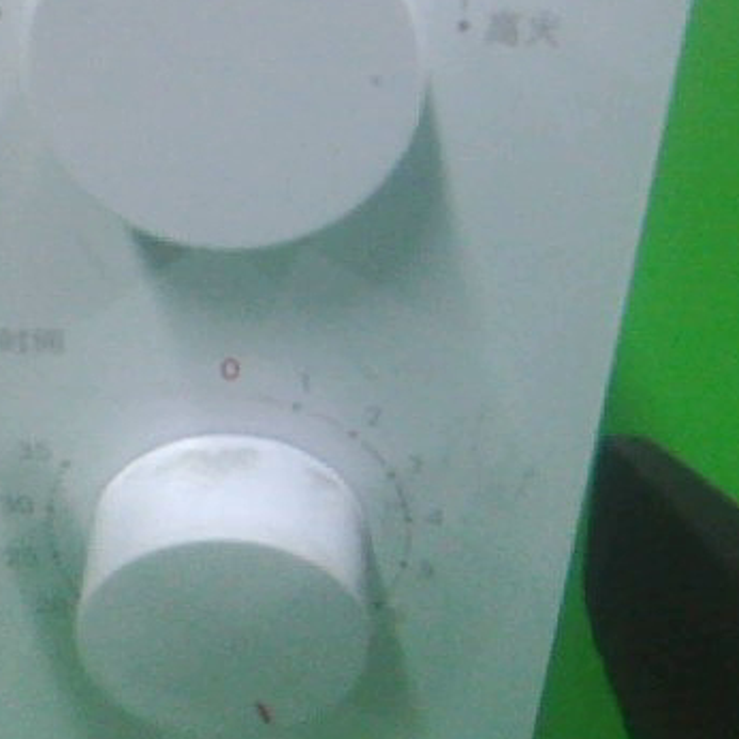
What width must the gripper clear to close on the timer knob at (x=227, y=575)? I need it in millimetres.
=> 33
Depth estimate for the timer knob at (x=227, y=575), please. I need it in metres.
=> 0.124
